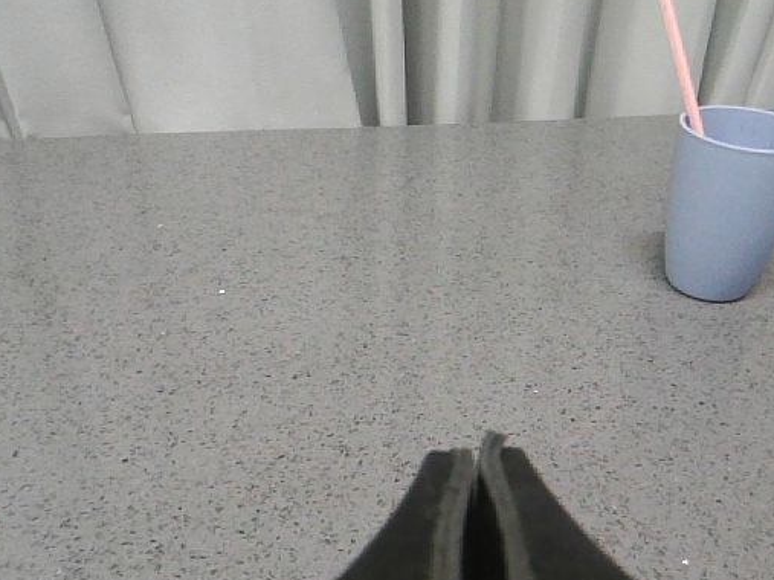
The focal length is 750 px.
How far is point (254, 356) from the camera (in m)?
0.405
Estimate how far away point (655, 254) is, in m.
0.525
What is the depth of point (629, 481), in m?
0.343
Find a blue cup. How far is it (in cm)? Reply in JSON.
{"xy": [738, 174], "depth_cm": 41.5}
